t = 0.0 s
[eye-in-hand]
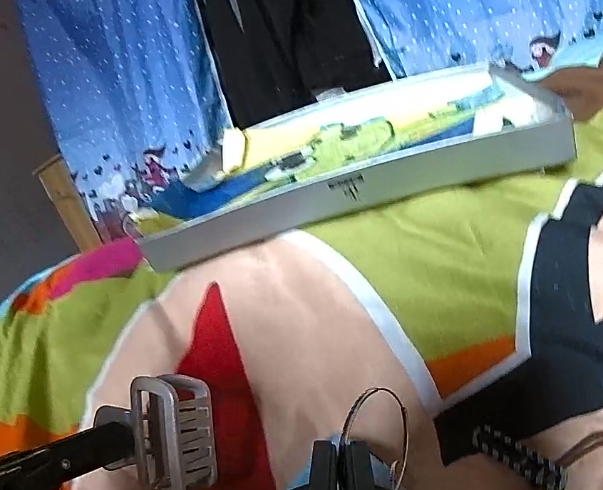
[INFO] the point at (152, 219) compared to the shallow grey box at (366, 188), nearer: The shallow grey box at (366, 188)
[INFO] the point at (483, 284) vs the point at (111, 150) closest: The point at (483, 284)
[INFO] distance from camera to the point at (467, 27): 86 centimetres
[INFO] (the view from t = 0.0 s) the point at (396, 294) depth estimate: 26 centimetres
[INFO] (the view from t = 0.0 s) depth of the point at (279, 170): 46 centimetres
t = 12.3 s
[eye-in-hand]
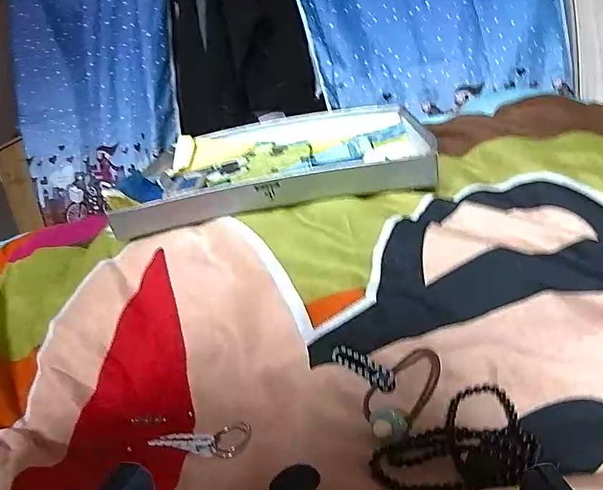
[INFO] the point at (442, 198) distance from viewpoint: 40 centimetres
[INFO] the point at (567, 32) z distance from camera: 92 centimetres
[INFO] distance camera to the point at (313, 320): 35 centimetres
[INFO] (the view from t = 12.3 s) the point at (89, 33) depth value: 112 centimetres
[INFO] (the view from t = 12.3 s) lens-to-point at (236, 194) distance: 43 centimetres
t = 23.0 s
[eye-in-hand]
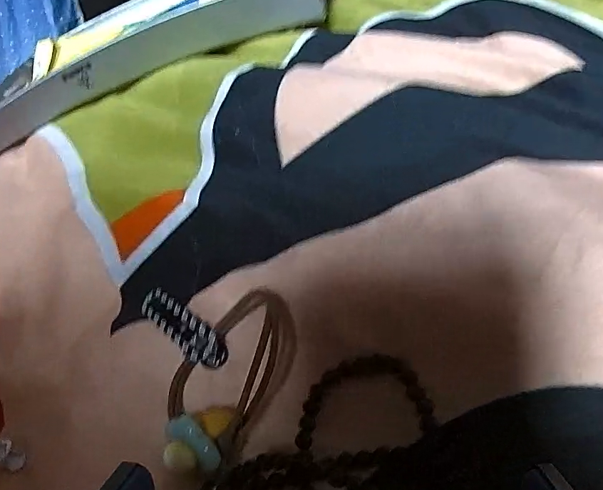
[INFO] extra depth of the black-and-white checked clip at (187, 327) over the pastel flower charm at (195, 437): 5 centimetres
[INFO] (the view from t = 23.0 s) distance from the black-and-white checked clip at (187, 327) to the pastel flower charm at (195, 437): 6 centimetres
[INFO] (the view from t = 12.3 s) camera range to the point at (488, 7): 90 centimetres
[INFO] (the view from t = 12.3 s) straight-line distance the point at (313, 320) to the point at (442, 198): 17 centimetres
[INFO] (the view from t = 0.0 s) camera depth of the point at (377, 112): 50 centimetres
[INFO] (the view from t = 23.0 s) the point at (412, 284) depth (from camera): 14 centimetres
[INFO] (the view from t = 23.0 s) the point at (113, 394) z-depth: 17 centimetres
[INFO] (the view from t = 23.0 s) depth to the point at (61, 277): 23 centimetres
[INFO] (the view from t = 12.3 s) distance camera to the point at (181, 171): 62 centimetres
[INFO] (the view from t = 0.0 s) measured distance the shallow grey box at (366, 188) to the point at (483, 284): 11 centimetres
